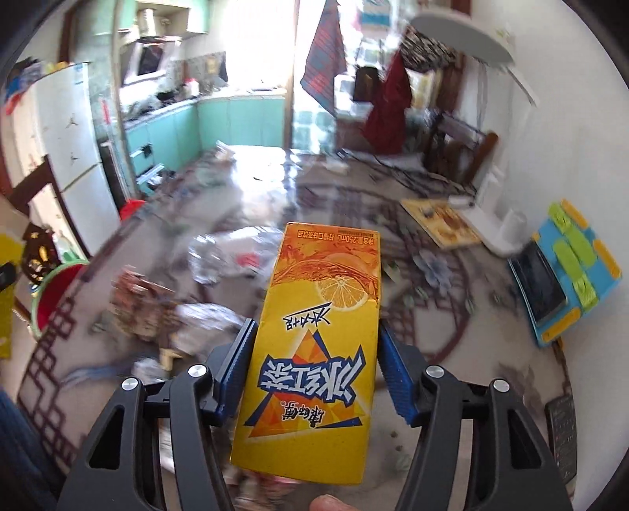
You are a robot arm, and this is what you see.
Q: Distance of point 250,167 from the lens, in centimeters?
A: 56.8 cm.
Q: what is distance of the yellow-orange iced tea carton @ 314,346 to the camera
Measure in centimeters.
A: 9.8 cm.
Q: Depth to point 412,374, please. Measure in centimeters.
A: 7.5 cm.
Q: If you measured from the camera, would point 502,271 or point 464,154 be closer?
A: Point 502,271.
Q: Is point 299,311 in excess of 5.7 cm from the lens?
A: Yes.
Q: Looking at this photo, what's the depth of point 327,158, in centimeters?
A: 64.4 cm.
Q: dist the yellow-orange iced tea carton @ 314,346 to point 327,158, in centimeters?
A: 64.4 cm.
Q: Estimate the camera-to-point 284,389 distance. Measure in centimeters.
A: 8.7 cm.
